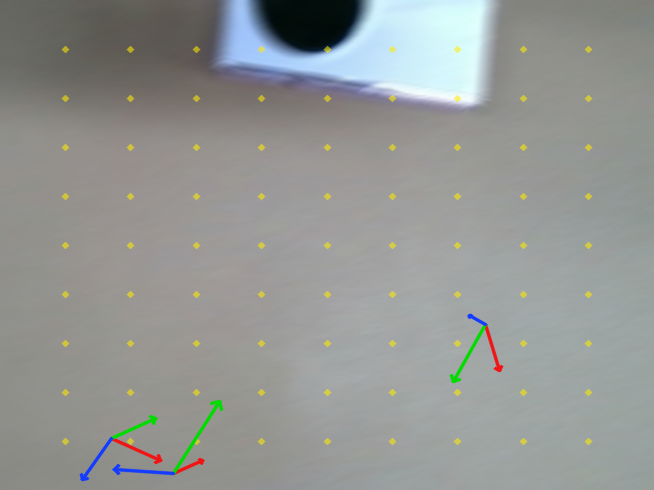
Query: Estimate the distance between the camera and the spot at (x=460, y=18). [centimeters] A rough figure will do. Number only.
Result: 19
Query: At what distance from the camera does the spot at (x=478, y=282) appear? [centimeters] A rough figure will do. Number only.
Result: 21
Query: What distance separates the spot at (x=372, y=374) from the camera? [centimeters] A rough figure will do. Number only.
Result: 21
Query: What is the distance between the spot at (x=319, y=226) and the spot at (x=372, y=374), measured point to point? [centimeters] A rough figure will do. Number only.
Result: 5
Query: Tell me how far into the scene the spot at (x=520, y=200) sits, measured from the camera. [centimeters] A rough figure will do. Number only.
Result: 21
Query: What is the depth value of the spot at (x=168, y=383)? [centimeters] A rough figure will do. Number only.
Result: 20
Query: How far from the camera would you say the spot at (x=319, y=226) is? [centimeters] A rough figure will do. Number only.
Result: 21
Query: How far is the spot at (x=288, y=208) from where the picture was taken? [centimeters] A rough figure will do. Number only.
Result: 21
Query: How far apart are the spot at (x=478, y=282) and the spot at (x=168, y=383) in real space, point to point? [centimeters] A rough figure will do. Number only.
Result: 10
